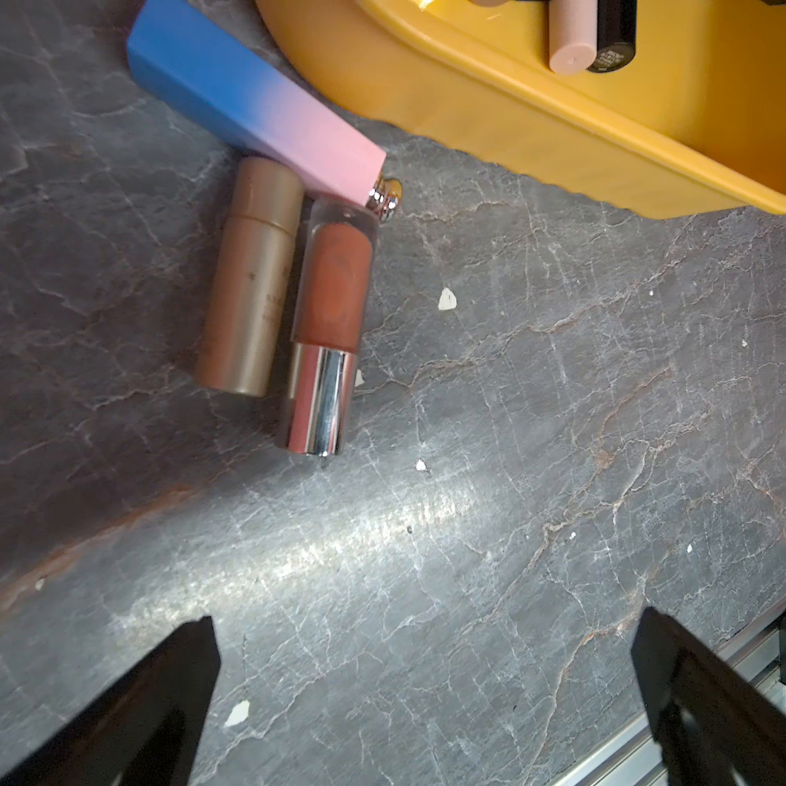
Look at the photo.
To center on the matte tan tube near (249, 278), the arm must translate left.
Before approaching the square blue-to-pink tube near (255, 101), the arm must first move 4.8 centimetres to the left and 10.0 centimetres up.
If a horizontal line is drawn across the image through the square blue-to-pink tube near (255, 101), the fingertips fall below it.
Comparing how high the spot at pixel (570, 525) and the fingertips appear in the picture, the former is higher.
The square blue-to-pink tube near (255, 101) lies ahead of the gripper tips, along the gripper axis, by 8.3 centimetres.
